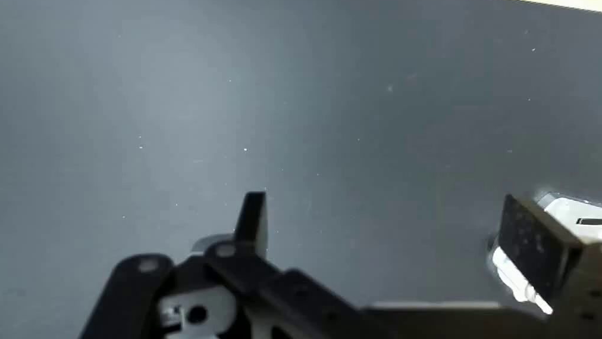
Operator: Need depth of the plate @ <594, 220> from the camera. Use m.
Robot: 0.661m
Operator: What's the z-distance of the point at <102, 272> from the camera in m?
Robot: 0.569m
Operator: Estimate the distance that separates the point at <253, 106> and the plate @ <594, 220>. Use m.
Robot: 0.545m
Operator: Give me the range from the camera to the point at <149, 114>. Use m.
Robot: 0.497m
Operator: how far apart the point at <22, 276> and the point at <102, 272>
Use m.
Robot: 0.091m
